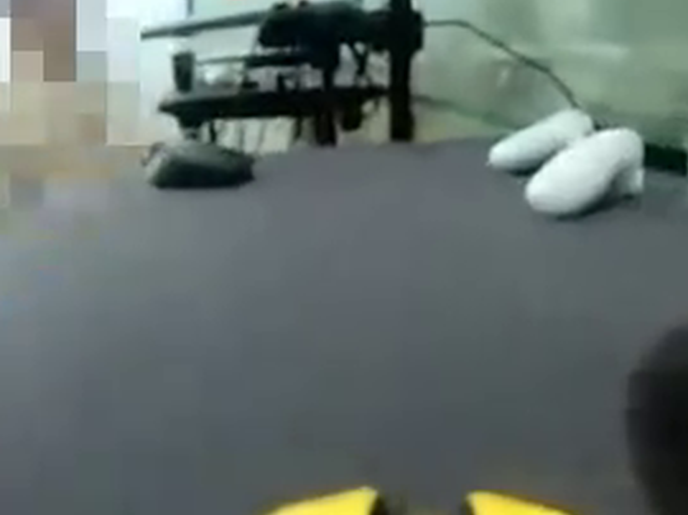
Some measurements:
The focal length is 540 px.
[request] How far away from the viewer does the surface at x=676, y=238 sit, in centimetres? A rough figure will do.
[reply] I'd estimate 29 cm.
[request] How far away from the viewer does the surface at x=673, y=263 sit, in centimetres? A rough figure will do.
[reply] I'd estimate 26 cm.
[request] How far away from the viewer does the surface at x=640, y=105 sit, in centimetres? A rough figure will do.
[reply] I'd estimate 64 cm.
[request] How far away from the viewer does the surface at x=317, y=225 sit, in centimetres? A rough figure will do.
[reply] I'd estimate 34 cm.
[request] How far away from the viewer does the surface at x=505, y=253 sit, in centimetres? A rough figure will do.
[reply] I'd estimate 29 cm.
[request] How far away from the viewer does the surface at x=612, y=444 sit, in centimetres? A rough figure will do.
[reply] I'd estimate 14 cm.
